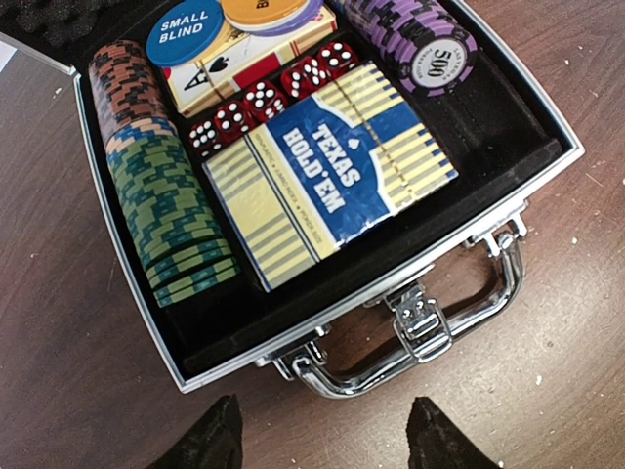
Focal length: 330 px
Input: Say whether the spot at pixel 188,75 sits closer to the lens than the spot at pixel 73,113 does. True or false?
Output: True.
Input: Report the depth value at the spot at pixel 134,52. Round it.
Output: 14 cm.
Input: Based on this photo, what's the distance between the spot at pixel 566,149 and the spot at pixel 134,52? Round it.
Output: 22 cm.
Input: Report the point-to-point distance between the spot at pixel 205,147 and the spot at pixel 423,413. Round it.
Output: 14 cm.
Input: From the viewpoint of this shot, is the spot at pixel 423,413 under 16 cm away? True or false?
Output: True.
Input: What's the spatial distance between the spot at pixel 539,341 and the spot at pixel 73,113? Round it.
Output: 34 cm.
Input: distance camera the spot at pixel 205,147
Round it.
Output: 15 cm.
